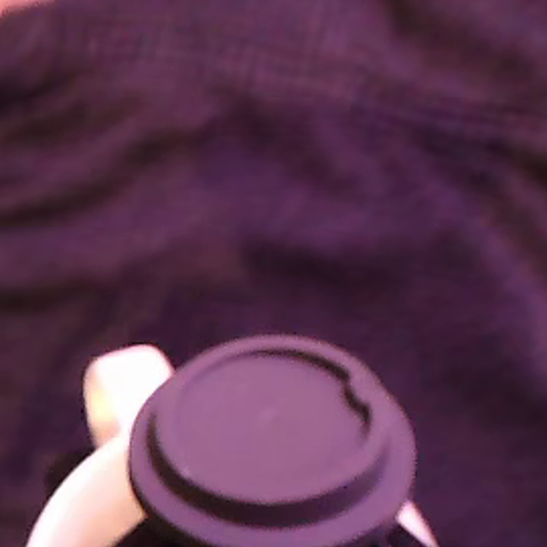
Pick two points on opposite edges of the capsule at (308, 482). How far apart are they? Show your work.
Real span: about 3.4 cm
Endpoints: (169, 546), (413, 436)
Span in the image = sqrt((413 - 169)^2 + (546 - 436)^2) = 268 px
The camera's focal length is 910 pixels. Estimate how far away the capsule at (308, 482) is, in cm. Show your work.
Distance from the camera = focal length * real span / span in the image = 910 * 3.4 / 268 = 11.5 cm
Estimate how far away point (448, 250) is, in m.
0.280
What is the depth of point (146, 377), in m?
0.205
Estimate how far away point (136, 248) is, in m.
0.267
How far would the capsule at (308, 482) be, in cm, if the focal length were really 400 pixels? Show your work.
Distance from the camera = focal length * real span / span in the image = 400 * 3.4 / 268 = 5.1 cm
